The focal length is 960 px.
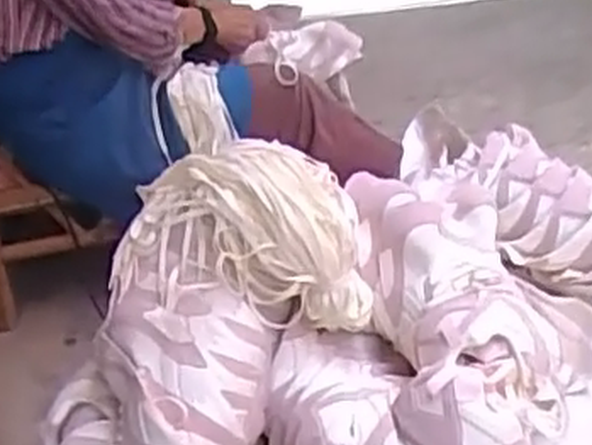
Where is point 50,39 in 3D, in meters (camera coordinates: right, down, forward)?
(-0.364, -0.270, 1.423)

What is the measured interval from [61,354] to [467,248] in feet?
2.483

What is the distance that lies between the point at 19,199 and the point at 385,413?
79.1cm

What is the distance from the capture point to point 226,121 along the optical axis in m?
1.548

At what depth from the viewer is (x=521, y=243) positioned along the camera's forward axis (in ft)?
4.313

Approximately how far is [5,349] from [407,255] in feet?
2.597

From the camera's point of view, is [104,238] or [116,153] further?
[104,238]

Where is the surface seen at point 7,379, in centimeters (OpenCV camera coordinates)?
(-45.9, 25.0, 155.0)

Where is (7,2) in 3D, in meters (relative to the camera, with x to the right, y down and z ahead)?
(-0.430, -0.327, 1.430)

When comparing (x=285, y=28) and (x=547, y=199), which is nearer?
(x=547, y=199)

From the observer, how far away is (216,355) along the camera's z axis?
3.537 ft

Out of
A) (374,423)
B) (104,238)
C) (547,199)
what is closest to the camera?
(374,423)

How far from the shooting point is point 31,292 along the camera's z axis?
5.283 ft

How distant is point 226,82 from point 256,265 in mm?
593

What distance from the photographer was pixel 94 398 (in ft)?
3.773

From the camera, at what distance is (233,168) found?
1.132m

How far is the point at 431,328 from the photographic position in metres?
1.104

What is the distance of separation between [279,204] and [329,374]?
21.8 centimetres

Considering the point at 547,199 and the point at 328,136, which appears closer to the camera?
the point at 547,199

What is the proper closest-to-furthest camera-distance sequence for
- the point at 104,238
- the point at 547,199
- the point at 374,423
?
the point at 374,423 → the point at 547,199 → the point at 104,238

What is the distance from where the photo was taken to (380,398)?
3.526 ft

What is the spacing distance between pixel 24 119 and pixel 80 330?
364 mm

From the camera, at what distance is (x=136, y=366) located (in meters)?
1.061
